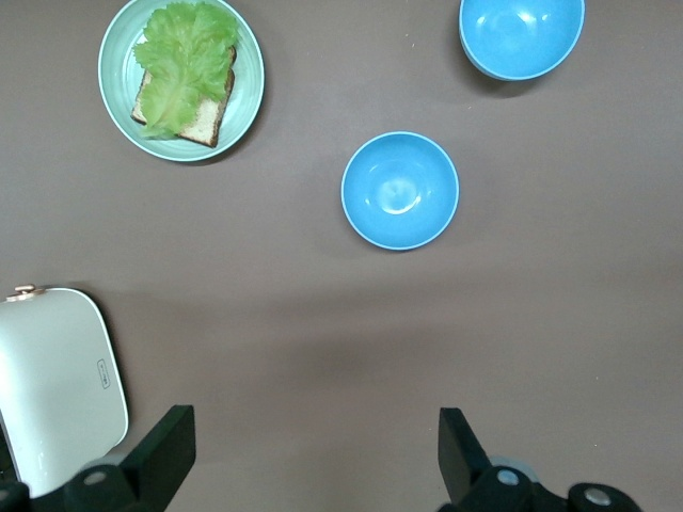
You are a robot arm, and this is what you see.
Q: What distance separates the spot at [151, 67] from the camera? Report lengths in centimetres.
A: It's roughly 47.5 centimetres from the lens.
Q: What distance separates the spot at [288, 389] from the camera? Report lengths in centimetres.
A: It's roughly 56.4 centimetres from the lens.
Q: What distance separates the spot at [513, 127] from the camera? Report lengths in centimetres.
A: It's roughly 50.9 centimetres from the lens.
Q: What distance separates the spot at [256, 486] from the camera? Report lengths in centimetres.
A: It's roughly 58.6 centimetres from the lens.
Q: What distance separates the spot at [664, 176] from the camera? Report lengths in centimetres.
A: It's roughly 51.2 centimetres from the lens.
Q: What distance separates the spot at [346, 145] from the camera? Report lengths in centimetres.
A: It's roughly 51.8 centimetres from the lens.
